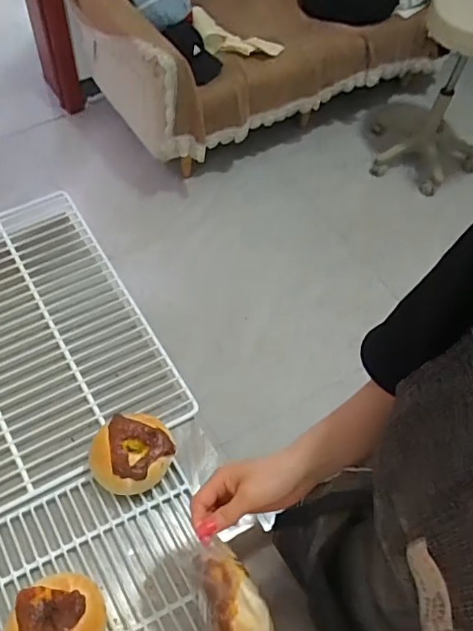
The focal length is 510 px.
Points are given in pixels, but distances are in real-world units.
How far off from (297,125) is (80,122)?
0.80 m

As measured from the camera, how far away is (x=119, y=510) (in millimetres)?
585

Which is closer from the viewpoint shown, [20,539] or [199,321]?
[20,539]

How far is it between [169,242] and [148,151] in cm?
37.6

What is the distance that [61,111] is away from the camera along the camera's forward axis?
6.763 ft

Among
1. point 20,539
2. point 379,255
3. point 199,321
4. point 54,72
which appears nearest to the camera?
point 20,539

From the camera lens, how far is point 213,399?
55.94 inches

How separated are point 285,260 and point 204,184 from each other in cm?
40.4

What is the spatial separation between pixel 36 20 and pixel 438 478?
2.08m

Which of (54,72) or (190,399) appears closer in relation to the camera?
(190,399)

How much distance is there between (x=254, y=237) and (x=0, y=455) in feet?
4.22

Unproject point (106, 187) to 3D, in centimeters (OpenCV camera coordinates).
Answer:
(-46.6, -44.0, 185.0)

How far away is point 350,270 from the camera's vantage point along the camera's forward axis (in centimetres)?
177.3

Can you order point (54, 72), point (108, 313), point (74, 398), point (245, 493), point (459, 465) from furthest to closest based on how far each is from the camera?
point (54, 72), point (108, 313), point (74, 398), point (245, 493), point (459, 465)

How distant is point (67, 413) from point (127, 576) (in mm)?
230

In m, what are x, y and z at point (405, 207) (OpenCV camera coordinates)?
(0.539, -0.333, 1.814)

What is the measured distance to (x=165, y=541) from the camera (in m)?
0.59

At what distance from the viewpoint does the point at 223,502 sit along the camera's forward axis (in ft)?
1.51

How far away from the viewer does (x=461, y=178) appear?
182.3 centimetres

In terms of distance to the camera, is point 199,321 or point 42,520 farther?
point 199,321

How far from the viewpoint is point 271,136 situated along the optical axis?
1894 millimetres

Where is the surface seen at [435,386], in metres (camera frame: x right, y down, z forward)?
(0.127, 0.048, 0.342)

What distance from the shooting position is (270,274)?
1745mm
